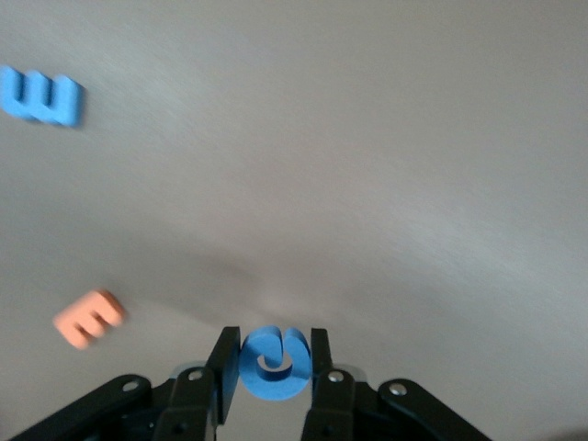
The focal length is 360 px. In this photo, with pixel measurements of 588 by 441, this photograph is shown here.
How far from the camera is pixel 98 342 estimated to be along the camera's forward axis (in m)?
0.207

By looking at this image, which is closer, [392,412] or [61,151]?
[392,412]

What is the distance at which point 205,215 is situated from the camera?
0.205 m

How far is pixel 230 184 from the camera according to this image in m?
0.204

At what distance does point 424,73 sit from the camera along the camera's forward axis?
8.15 inches

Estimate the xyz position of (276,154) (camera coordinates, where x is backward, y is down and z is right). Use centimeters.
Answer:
(-20.5, -4.0, -1.2)

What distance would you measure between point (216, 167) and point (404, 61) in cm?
12.5

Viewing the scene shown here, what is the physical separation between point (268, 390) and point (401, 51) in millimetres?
192

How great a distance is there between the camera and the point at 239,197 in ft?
0.675

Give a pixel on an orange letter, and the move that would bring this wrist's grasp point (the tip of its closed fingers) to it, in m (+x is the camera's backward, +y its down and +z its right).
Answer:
(88,317), offset (-0.033, -0.010, -0.106)

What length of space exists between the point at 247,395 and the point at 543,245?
0.210 m

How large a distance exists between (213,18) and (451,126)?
0.149 metres

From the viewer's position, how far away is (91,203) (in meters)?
0.199

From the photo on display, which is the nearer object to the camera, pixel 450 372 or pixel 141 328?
pixel 141 328

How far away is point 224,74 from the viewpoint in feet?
0.648

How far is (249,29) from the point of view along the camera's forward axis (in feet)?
0.643

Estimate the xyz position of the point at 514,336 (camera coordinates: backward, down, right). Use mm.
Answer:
(-232, 74, 143)

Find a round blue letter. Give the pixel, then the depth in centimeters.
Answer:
[272,364], 14.7 centimeters

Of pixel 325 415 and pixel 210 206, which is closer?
pixel 325 415
